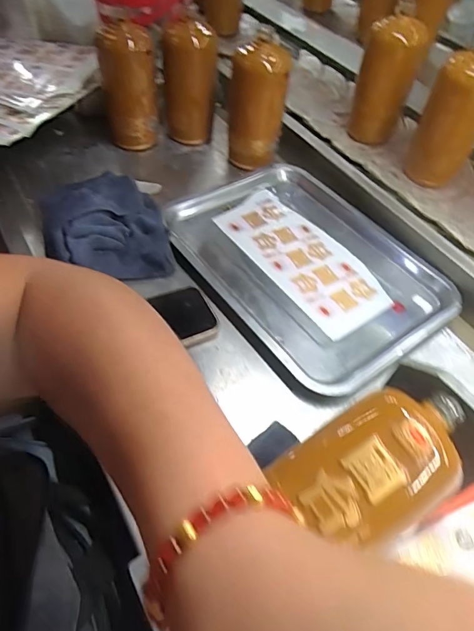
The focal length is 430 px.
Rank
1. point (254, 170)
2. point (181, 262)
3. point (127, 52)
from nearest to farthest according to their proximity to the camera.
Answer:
point (181, 262) → point (127, 52) → point (254, 170)

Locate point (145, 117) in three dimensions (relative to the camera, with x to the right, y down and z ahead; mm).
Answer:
(-142, -308, 669)

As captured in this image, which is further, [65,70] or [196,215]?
[65,70]

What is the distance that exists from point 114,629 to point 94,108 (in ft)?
2.344

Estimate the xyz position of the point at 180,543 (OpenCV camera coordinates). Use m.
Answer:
(-0.016, 0.063, 0.119)

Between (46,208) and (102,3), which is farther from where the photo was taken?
(102,3)

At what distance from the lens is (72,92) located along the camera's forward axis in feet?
2.153

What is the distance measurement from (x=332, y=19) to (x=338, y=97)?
46.2cm

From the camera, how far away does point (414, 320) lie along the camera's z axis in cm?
52.5

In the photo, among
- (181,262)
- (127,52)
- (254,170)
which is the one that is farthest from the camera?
(254,170)

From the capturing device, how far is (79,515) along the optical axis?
40.8 cm

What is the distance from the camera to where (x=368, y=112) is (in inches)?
29.67

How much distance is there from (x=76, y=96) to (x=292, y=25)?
1.872ft

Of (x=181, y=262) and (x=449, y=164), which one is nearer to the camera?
(x=181, y=262)

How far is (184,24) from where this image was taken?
616 mm

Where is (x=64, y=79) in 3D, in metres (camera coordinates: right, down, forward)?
(-0.276, -0.378, 0.689)

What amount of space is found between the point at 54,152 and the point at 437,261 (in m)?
0.608

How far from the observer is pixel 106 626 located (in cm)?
35.3

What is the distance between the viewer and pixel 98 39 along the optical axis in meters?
0.614

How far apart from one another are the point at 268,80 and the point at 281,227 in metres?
0.212

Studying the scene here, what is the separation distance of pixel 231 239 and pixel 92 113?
35.5 centimetres

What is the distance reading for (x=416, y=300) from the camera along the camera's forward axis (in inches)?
21.58

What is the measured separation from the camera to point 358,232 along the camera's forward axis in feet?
2.090
